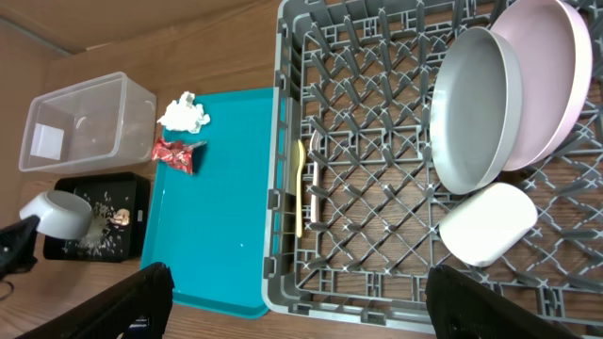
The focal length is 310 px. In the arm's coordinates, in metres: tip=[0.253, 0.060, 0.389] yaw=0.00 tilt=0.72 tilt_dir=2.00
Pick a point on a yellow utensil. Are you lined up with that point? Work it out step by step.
Yellow utensil: pixel (300, 144)
Spot straight below the gripper: (391, 244)
Offset right in the picture ≈ -0.135 m
Offset up in the picture ≈ 0.159 m
Picture right, in the arm's axes = (cos(yaw), sin(yaw)) = (cos(0.00), sin(0.00)) = (1.000, 0.000)
Picture up, in the arm's axes = (-sin(yaw), cos(yaw)) = (0.000, 1.000)
Move = offset right * picture right + offset up * picture up = -0.135 * (1.000, 0.000) + 0.159 * (0.000, 1.000) = (-0.135, 0.159) m
Target = tip + move = (0.253, 0.060) + (-0.135, 0.159) = (0.118, 0.219) m
Distance to move = sqrt((-0.135)^2 + 0.159^2) = 0.209 m
Lined up (within 0.02 m)? 0.209 >= 0.02, so no
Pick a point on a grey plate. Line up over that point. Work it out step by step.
Grey plate: pixel (476, 104)
Spot straight below the gripper: (391, 244)
Offset right in the picture ≈ 0.112 m
Offset up in the picture ≈ 0.163 m
Picture right, in the arm's axes = (cos(yaw), sin(yaw)) = (cos(0.00), sin(0.00)) = (1.000, 0.000)
Picture up, in the arm's axes = (-sin(yaw), cos(yaw)) = (0.000, 1.000)
Move = offset right * picture right + offset up * picture up = 0.112 * (1.000, 0.000) + 0.163 * (0.000, 1.000) = (0.112, 0.163) m
Target = tip + move = (0.253, 0.060) + (0.112, 0.163) = (0.365, 0.223) m
Distance to move = sqrt(0.112^2 + 0.163^2) = 0.198 m
Already lined up (within 0.02 m)? 0.198 >= 0.02, so no
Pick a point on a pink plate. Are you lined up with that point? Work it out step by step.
Pink plate: pixel (541, 26)
Spot straight below the gripper: (391, 244)
Offset right in the picture ≈ 0.171 m
Offset up in the picture ≈ 0.222 m
Picture right, in the arm's axes = (cos(yaw), sin(yaw)) = (cos(0.00), sin(0.00)) = (1.000, 0.000)
Picture up, in the arm's axes = (-sin(yaw), cos(yaw)) = (0.000, 1.000)
Move = offset right * picture right + offset up * picture up = 0.171 * (1.000, 0.000) + 0.222 * (0.000, 1.000) = (0.171, 0.222) m
Target = tip + move = (0.253, 0.060) + (0.171, 0.222) = (0.424, 0.282) m
Distance to move = sqrt(0.171^2 + 0.222^2) = 0.280 m
Lined up (within 0.02 m)? 0.280 >= 0.02, so no
